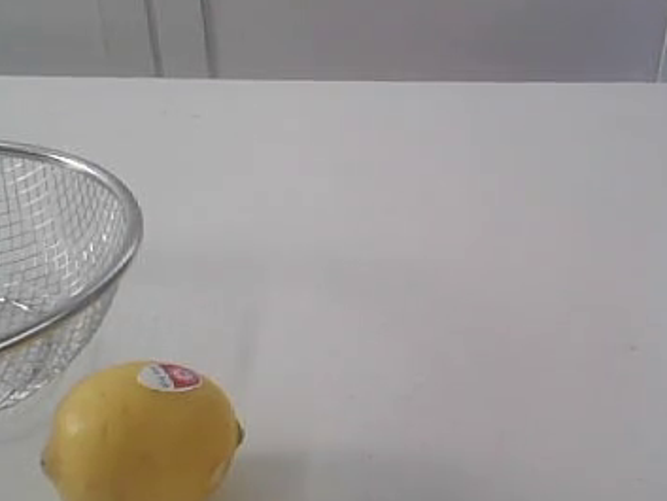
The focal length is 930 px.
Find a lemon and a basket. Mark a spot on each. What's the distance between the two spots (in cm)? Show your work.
Lemon: pixel (142, 441), depth ≈ 32.1 cm
Basket: pixel (119, 246), depth ≈ 39.3 cm
Offset across the image ≈ 8.0 cm
Depth offset = 39.3 − 32.1 = 7.2 cm
Straight-line distance = √(offset across the image² + depth offset²) = √(8.0² + 7.2²) = 10.8 cm
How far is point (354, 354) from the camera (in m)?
0.450
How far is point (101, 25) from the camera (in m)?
1.148
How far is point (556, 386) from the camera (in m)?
0.436
